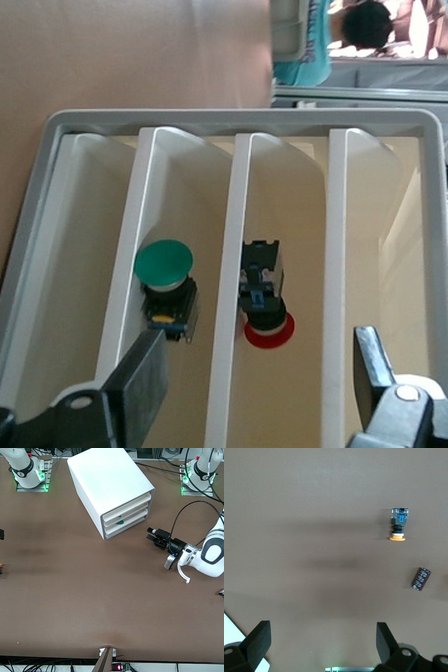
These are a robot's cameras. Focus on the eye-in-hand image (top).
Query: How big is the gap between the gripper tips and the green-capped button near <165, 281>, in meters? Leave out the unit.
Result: 0.159
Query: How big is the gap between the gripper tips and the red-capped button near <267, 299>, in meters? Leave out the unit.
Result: 0.155
